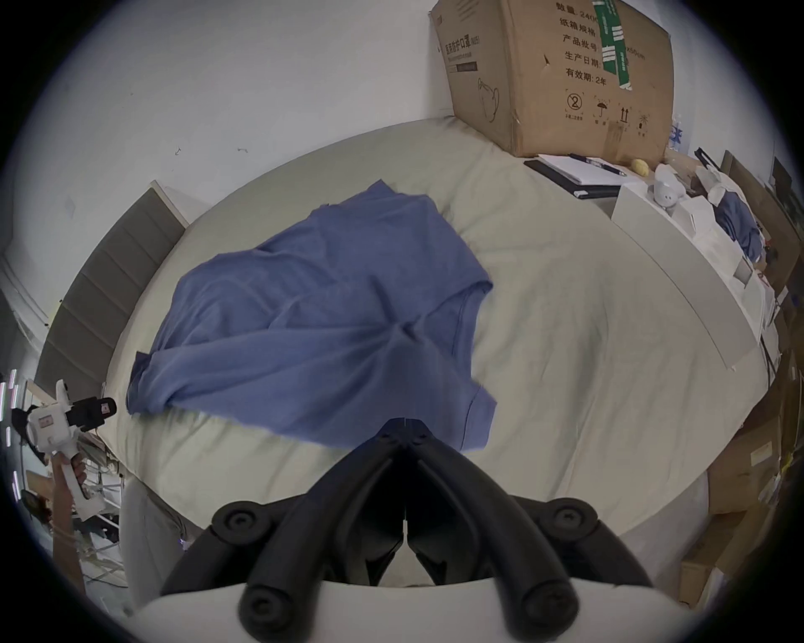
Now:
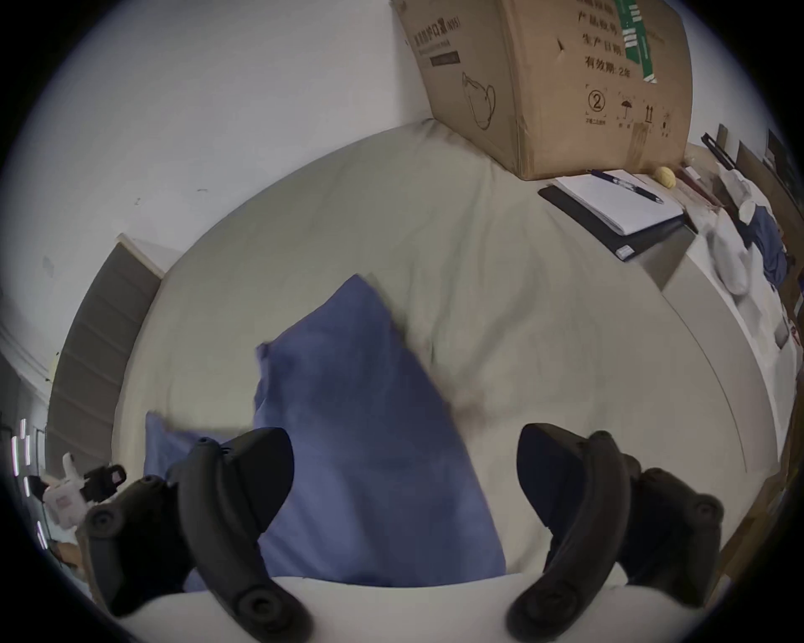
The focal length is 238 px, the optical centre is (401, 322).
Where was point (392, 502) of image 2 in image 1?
[400, 304]
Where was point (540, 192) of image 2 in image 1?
[525, 163]
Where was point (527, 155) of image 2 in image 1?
[518, 138]
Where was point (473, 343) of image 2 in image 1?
[464, 222]
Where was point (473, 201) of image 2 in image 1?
[474, 163]
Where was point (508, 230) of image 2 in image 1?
[496, 177]
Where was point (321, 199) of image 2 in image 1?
[357, 159]
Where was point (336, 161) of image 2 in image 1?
[368, 139]
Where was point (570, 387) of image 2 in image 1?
[531, 246]
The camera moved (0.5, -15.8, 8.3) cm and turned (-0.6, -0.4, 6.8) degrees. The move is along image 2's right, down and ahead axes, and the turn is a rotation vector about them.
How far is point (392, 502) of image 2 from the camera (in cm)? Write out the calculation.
Same point in image 1: (400, 304)
Lens distortion: too large to triangulate
Estimated depth ≈ 14.9 cm
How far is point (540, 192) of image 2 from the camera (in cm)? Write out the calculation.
Same point in image 1: (525, 163)
Lens distortion: too large to triangulate
Estimated depth ≈ 27.4 cm
